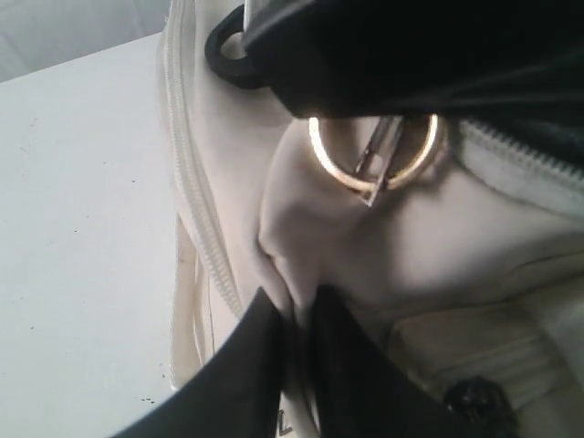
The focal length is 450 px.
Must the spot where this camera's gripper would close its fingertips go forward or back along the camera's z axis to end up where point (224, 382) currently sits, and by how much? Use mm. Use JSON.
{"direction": "back", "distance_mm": 46}

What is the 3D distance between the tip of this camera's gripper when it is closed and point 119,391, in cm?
22.0

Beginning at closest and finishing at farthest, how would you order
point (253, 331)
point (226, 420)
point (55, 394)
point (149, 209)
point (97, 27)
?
point (226, 420) → point (253, 331) → point (55, 394) → point (149, 209) → point (97, 27)

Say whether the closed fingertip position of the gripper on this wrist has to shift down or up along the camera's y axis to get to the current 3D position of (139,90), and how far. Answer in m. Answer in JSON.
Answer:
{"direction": "up", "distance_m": 0.154}

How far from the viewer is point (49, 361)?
1.019ft

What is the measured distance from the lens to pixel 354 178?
0.101 metres

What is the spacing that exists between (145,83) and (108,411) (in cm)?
35.9

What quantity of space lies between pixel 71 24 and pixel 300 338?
640mm

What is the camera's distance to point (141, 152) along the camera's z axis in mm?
434

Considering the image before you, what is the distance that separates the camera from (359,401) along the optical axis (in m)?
0.068

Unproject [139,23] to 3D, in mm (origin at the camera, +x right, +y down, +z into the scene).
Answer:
(-209, -242, 625)

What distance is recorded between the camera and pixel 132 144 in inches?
17.52

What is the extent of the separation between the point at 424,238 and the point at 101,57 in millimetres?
585

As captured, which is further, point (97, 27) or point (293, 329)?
point (97, 27)

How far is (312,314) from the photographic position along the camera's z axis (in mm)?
99

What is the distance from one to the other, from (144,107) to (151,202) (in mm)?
148

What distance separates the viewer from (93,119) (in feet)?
1.597

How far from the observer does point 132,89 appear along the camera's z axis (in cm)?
51.5

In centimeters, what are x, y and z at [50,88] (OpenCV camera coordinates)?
(-29.2, -13.5, 55.2)

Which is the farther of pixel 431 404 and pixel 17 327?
pixel 17 327

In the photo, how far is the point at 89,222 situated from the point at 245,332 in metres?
0.336

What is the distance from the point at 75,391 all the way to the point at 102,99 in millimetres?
332

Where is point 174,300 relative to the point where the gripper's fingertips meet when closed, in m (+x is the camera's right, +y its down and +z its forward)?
(-0.079, 0.036, 0.182)

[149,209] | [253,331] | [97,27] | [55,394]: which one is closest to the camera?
[253,331]

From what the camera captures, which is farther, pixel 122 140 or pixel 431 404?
pixel 122 140

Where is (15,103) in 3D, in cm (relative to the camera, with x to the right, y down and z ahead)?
(-32.9, -11.4, 54.4)

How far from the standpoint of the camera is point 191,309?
28.6cm
